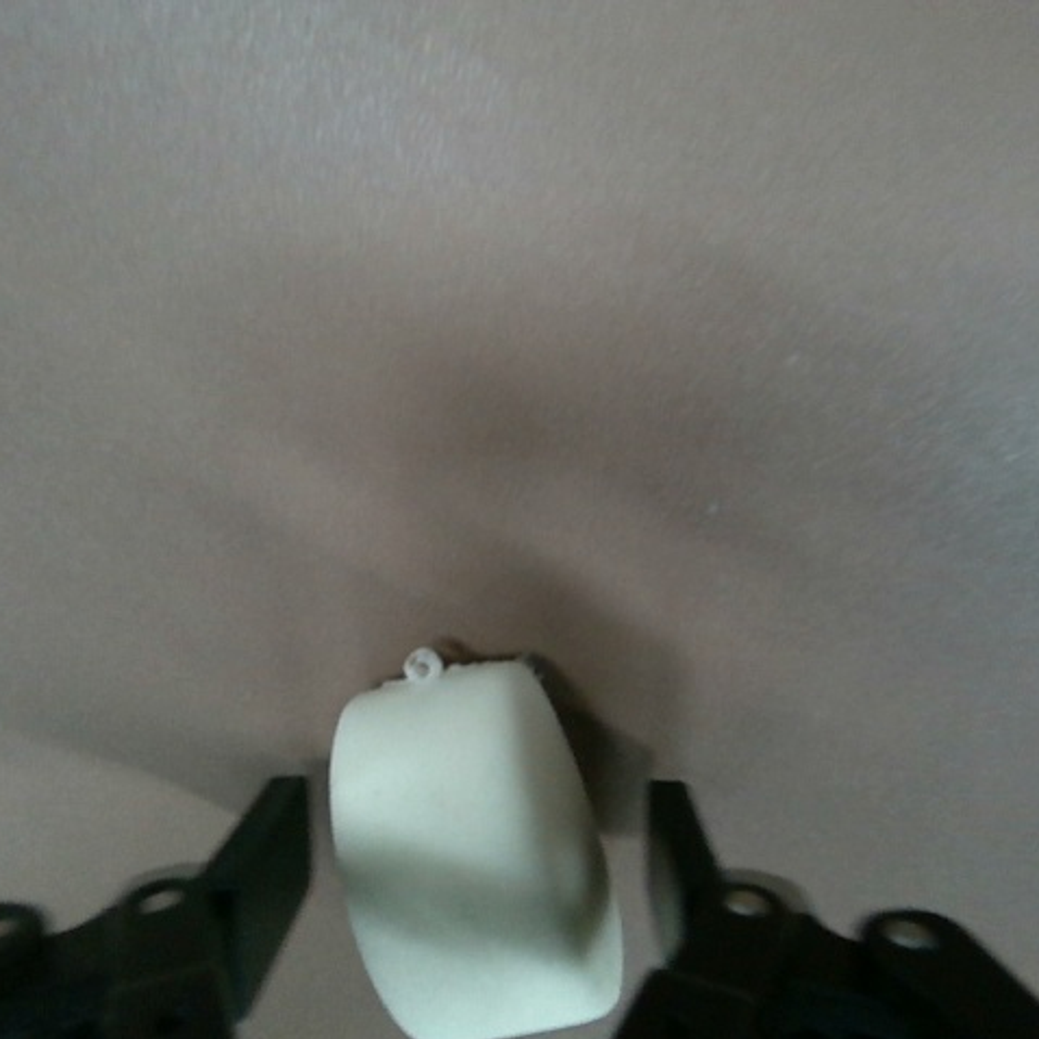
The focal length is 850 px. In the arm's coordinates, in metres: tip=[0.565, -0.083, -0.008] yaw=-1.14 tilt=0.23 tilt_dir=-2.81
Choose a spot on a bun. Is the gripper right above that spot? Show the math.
Bun: pixel (468, 872)
Going straight down, the gripper lands at: (475, 846)
Offset right in the image ≈ 0.003 m
Offset up in the image ≈ 0.028 m, ignoring height (the point only appears below the landing spot because of the viewpoint)
Image right, in the arm's axes = (cos(yaw), sin(yaw)) = (cos(-1.14), sin(-1.14)) = (0.418, -0.909)
Image up, in the arm's axes = (-sin(yaw), cos(yaw)) = (0.909, 0.418)
Move = offset right × image right + offset up × image up = 0.003 × (0.418, -0.909) + 0.028 × (0.909, 0.418) = (0.027, 0.009) m
Goal = tip + move = (0.565, -0.083) + (0.027, 0.009) = (0.592, -0.074) m
Length of the move = √(0.027² + 0.009²) = 0.028 m
Lined up (within 0.02 m)? 0.028 ≥ 0.02, so no
